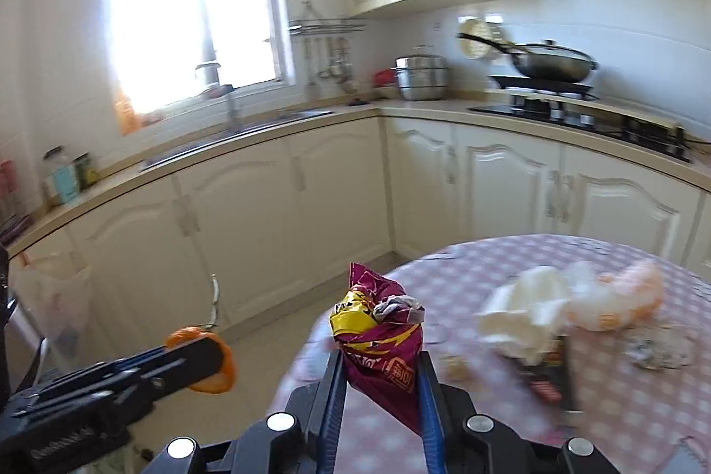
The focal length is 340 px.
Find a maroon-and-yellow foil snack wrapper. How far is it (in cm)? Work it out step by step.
Location: (379, 353)
Edge pixels: (339, 347), (420, 350)
Size in pixels = sqrt((420 - 339)**2 + (350 - 347)**2) = 81 px
True size ~ 2.8 cm
Distance = focal length * true size / size in pixels = 340 * 2.8 / 81 = 11.8 cm
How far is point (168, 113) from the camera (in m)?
1.244
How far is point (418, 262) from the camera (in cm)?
39.9
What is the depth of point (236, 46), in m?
1.388
